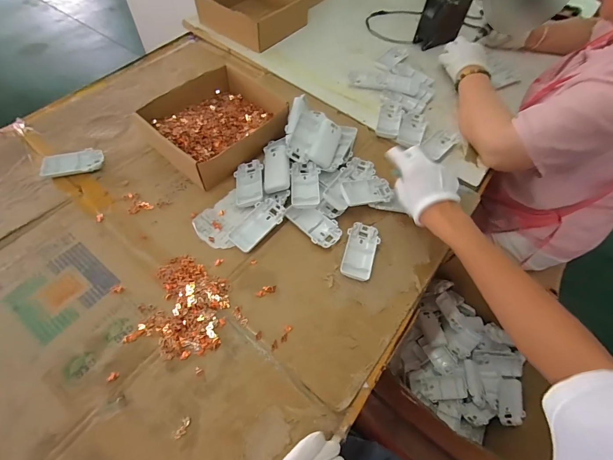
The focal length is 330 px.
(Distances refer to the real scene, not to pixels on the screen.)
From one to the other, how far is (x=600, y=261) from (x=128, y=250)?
5.740ft

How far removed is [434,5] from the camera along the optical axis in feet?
2.394

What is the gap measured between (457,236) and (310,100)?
16.04 inches

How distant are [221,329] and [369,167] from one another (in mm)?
369

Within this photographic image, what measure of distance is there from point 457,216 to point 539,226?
0.418 metres

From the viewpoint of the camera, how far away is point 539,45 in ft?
2.664

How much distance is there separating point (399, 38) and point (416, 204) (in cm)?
54.6

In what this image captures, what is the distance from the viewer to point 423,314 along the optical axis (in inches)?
30.72

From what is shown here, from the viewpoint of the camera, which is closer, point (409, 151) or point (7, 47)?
point (409, 151)

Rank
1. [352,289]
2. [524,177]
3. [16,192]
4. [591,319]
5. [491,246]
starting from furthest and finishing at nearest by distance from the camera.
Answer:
[591,319] > [524,177] > [16,192] > [352,289] > [491,246]

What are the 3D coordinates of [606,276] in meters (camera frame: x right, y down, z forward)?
(1.264, 0.197, 1.380)

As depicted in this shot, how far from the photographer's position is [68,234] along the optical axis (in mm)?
495

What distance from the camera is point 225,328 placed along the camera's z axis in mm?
442

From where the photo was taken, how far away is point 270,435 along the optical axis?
38.7 centimetres

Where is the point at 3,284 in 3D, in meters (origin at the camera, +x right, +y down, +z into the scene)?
(-0.419, 0.076, 0.454)

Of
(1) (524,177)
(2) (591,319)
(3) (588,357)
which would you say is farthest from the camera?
(2) (591,319)

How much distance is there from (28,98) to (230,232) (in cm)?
213.3

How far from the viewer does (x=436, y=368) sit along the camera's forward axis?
2.315 feet

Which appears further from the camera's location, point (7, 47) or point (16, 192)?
point (7, 47)

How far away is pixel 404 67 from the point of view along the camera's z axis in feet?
2.401

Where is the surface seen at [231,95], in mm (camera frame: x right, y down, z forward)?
(-148, -265, 645)

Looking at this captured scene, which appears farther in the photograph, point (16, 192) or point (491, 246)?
point (16, 192)

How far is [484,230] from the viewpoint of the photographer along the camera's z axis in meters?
0.829
